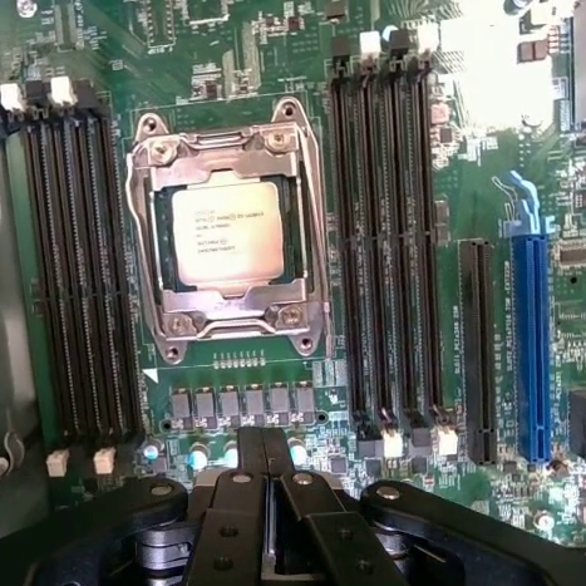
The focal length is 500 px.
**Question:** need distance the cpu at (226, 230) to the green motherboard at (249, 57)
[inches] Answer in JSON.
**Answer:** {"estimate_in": 2.7}

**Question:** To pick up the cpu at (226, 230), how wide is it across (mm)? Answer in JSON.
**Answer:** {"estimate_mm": 44}

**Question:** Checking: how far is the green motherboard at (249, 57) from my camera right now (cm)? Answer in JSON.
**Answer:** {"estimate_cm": 19.4}

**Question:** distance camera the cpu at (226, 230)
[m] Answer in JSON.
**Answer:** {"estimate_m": 0.195}

